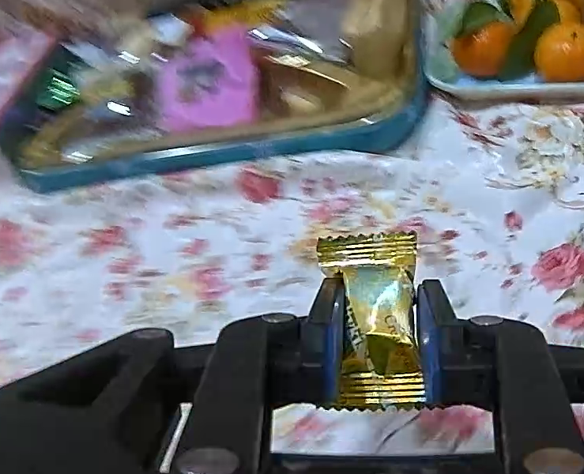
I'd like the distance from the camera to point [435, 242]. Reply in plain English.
Point [435, 242] sits about 0.269 m away.

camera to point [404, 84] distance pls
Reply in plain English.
Estimated at 0.316 m.

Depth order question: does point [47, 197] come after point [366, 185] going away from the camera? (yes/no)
yes

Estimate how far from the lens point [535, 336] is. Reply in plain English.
That's 0.088 m.

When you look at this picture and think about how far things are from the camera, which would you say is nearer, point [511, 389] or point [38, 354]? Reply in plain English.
Looks like point [511, 389].

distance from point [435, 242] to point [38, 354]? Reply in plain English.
Roughly 0.218 m in a straight line.

